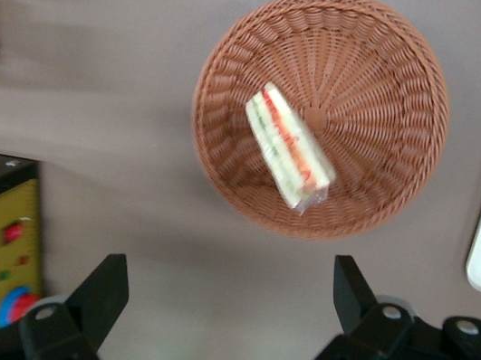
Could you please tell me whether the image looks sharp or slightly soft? Slightly soft
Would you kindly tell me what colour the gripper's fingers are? The gripper's fingers are black.
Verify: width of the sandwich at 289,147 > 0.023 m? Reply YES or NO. YES
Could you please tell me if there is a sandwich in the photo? Yes, there is.
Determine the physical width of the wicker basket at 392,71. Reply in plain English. Close to 0.289 m.
